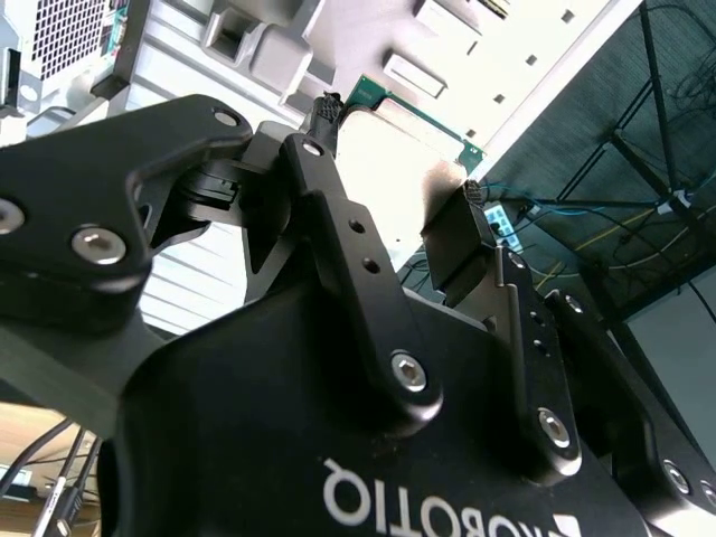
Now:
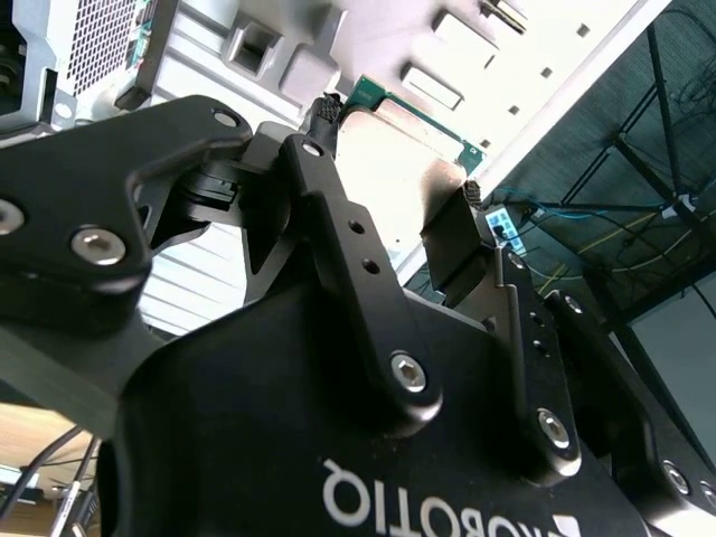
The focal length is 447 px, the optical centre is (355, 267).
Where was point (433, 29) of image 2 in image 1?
[414, 14]
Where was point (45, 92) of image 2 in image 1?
[9, 74]
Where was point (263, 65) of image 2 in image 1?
[241, 51]
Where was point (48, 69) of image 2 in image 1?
[11, 50]
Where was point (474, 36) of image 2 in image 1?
[456, 21]
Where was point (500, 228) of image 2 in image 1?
[496, 225]
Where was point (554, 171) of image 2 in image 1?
[550, 168]
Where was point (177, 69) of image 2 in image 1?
[155, 57]
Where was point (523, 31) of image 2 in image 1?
[504, 16]
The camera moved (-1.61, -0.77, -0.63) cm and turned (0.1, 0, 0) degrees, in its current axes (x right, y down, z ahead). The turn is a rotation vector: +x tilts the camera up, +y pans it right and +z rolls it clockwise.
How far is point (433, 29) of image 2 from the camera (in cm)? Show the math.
Same point in image 1: (414, 14)
Lens distortion: small
Without the rotation = (414, 14) rotated by (-0.1, 0, 0) degrees = (414, 15)
Disparity in x = 414 - 433 = -19 px
Pixels from centre = 414 - 355 = 59 px
Depth = (focal length × move right - pixels from centre × move ahead) / disparity = (447 × (-1.61) - 59 × (-0.63)) / (-19) = (-719.67 - (-37.17)) / (-19) = -682.5 / (-19) = 35.9 cm
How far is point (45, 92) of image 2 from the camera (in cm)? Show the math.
Same point in image 1: (9, 74)
Lens distortion: small
Without the rotation = (9, 74) rotated by (-0.1, 0, 0) degrees = (9, 75)
Disparity in x = 9 - 45 = -36 px
Pixels from centre = 9 - 355 = -346 px
Depth = (focal length × move right - pixels from centre × move ahead) / disparity = (447 × (-1.61) - (-346) × (-0.63)) / (-36) = (-719.67 - 217.98) / (-36) = -937.65 / (-36) = 26.0 cm
